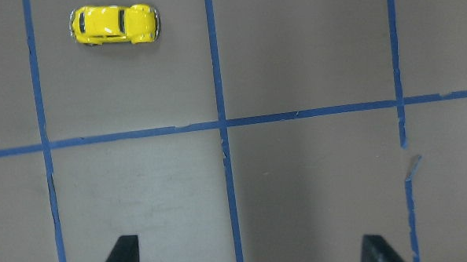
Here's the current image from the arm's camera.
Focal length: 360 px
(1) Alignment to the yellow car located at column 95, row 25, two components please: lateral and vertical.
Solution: 16 cm left; 13 cm up
